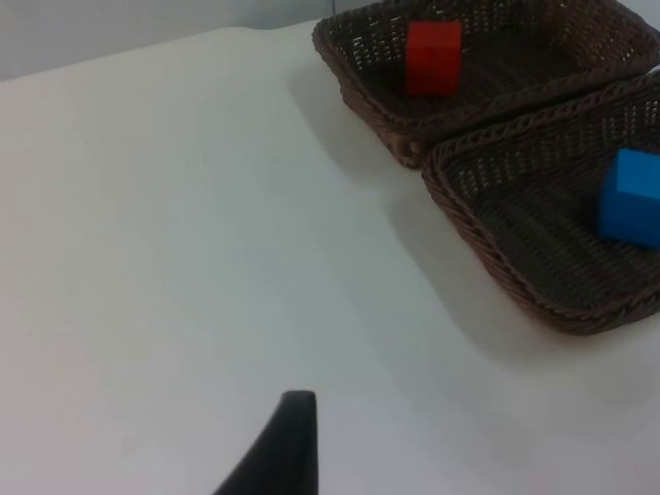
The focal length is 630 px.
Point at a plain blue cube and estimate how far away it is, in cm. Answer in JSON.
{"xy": [629, 217], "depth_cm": 47.2}
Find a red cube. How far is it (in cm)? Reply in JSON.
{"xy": [434, 41], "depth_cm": 57.4}
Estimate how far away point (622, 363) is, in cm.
43.9
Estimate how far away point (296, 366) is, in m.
0.444
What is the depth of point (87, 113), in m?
0.638
